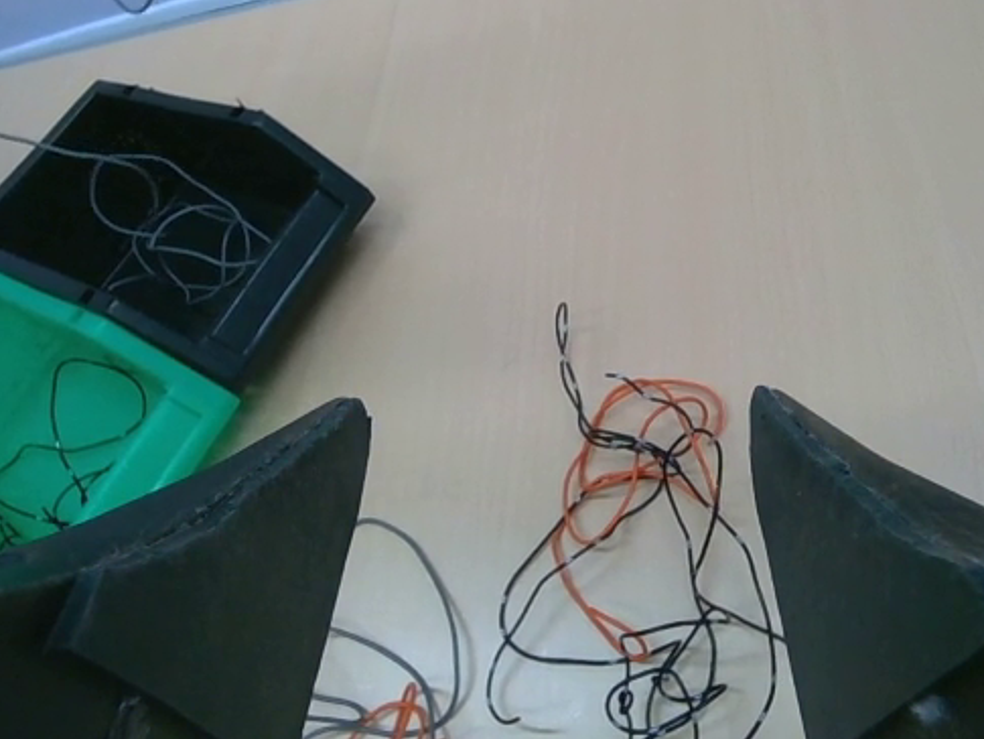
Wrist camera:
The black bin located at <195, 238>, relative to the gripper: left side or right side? left
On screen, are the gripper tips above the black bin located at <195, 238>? no
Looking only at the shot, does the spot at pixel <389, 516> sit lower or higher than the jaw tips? lower
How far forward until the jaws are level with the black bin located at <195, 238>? 26 centimetres
